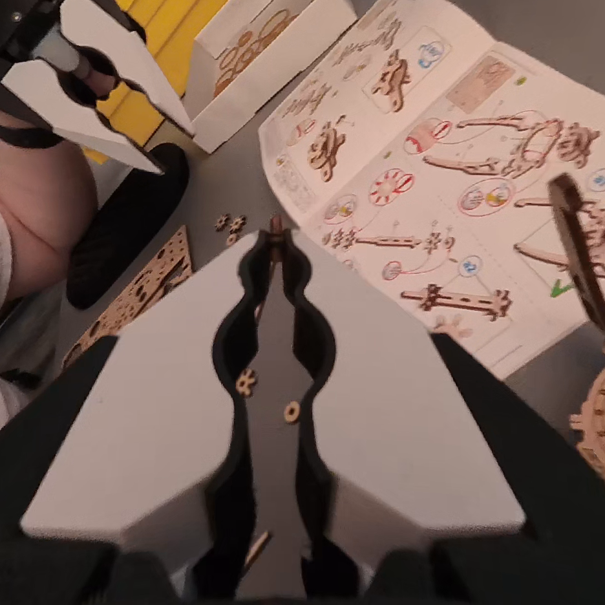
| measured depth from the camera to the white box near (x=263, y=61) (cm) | 39.7 |
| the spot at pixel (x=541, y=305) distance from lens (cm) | 18.7 |
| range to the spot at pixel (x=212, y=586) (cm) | 22.5 |
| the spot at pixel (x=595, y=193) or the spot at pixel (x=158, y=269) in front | spot at pixel (x=595, y=193) |
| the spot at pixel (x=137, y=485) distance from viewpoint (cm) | 6.9 |
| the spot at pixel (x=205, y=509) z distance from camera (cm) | 7.0 |
